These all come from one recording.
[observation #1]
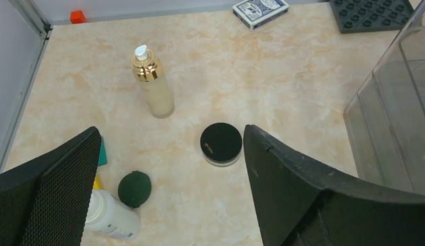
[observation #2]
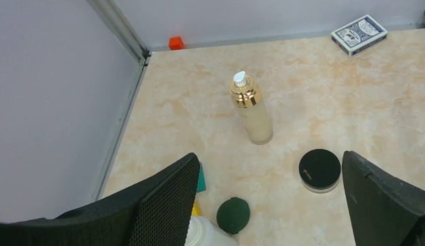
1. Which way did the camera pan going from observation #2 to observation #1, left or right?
right
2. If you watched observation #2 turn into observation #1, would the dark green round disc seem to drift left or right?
left
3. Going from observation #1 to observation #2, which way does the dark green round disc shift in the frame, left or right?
right
